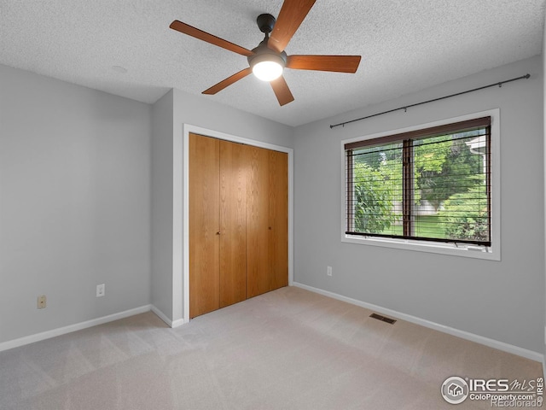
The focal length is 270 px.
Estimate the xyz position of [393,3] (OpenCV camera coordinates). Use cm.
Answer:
(73, -121, 160)

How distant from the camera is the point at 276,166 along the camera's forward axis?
3.76m

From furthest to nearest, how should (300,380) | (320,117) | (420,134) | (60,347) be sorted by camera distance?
(320,117), (420,134), (60,347), (300,380)

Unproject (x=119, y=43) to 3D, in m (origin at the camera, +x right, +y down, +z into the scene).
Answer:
(-1.14, -1.19, 1.97)

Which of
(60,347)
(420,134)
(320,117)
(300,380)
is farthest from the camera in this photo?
(320,117)

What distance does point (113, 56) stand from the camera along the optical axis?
7.01 feet

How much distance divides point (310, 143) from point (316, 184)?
60 cm

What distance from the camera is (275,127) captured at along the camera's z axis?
3742 millimetres

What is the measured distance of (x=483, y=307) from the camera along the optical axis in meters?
2.34

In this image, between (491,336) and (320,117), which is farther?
(320,117)

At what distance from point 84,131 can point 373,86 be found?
2.92 meters

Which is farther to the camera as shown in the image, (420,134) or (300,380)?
(420,134)

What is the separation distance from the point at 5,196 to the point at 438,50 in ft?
12.2

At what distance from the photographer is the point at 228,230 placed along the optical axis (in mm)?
3184

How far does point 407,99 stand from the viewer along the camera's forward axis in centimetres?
283

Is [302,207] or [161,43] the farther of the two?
[302,207]

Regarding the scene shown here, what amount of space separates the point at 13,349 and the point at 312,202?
3.36 metres

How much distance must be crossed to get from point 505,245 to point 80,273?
3.90 meters

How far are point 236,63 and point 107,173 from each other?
177cm

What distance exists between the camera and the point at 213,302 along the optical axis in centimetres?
302

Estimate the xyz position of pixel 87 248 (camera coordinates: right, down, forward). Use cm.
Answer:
(-187, 43, 268)

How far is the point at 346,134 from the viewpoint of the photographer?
11.0ft

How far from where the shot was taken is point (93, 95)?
8.89 ft
